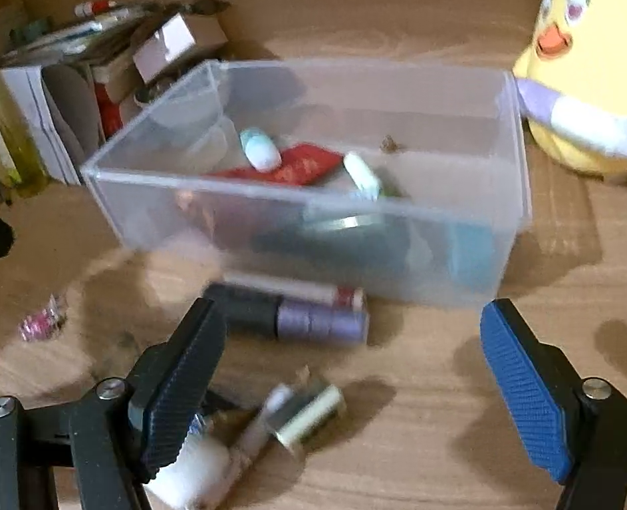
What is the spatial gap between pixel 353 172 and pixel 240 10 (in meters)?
0.229

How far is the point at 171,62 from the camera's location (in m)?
0.342

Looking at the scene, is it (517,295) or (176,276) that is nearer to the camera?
(517,295)

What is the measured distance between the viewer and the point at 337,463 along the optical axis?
17.1cm

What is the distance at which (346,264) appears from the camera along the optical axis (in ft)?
0.705

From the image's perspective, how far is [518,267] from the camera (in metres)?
0.226

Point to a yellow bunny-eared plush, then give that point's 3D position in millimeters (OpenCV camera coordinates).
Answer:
[611, 59], at (182, -114, 180)

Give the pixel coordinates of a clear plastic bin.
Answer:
(305, 212)

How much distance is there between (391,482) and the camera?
161mm

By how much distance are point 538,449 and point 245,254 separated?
7.77 inches

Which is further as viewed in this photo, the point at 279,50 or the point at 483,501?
the point at 279,50

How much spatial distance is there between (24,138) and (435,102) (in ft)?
1.357

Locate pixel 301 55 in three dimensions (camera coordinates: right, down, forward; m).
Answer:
(-0.015, -0.204, 0.388)

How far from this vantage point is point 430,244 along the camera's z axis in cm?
18.3

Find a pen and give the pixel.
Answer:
(252, 445)

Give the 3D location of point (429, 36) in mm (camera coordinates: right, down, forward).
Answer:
(109, -206, 340)

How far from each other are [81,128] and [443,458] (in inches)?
15.81

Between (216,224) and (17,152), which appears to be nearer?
(216,224)

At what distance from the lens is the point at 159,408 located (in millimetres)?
72

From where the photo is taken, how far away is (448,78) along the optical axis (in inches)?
10.56
